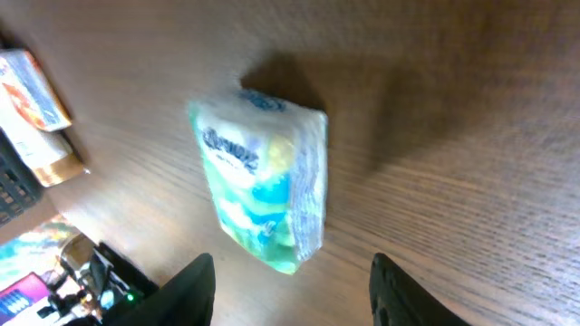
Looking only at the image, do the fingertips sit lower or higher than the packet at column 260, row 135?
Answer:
lower
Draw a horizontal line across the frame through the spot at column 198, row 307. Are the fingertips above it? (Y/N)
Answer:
Y
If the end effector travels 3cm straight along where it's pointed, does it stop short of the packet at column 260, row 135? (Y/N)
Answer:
N
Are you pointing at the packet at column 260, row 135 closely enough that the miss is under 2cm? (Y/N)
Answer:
N
